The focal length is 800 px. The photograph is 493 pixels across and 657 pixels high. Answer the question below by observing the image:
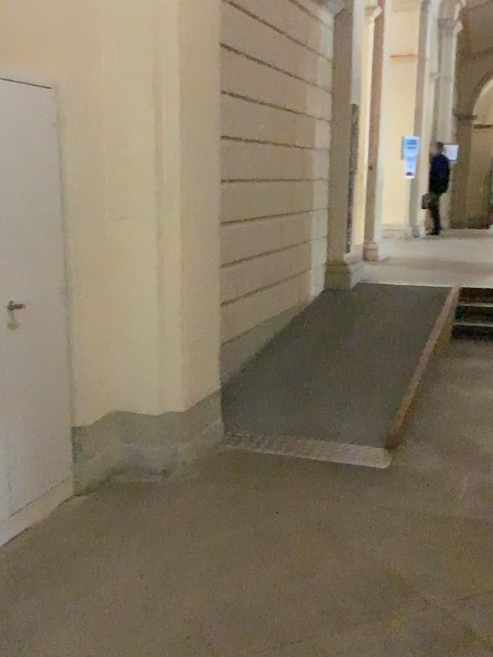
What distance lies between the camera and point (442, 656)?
101 inches

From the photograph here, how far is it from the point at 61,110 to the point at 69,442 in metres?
1.53

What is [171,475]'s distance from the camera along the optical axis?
4.01 m

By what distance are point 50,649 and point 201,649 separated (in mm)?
485

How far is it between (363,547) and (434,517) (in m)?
0.48

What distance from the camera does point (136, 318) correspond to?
394 centimetres

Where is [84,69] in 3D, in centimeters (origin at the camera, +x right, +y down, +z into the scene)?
(-73, -116, 360)

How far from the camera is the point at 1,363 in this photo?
3.20 metres

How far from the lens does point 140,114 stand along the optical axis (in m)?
3.78

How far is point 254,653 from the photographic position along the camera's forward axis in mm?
2552

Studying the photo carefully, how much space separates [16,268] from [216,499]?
143 cm

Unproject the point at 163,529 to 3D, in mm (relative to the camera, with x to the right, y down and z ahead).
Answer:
(-360, 868, 3453)

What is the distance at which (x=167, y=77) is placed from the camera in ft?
12.2

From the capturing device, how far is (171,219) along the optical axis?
3.83 m

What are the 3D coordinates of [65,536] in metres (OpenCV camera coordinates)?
(-0.77, 0.88, 3.36)

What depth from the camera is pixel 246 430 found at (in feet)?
15.3
